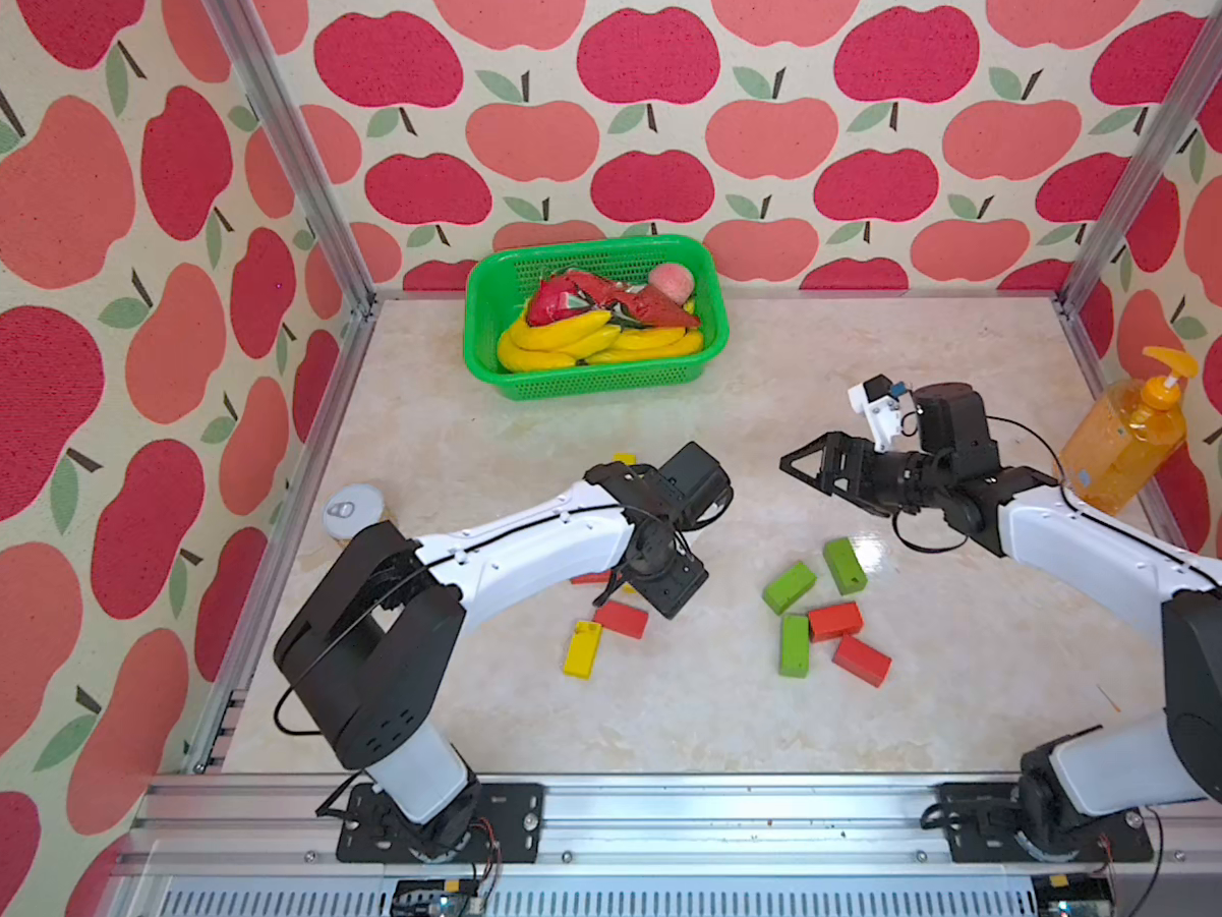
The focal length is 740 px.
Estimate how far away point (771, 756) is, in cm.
79.8
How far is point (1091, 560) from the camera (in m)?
0.552
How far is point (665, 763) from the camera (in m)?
0.796
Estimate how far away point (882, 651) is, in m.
0.859
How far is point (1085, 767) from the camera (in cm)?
62.1
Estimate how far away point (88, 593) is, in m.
0.694
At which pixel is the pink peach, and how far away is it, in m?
(677, 280), 1.160 m
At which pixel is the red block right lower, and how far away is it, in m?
(858, 660), 0.846 m
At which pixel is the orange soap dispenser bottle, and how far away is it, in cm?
(1117, 447), 87.3 cm
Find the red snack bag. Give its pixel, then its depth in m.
(567, 294), 1.109 m
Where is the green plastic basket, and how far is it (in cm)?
(499, 280), 115.2 cm
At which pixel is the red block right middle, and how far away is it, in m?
(844, 618), 0.879 m
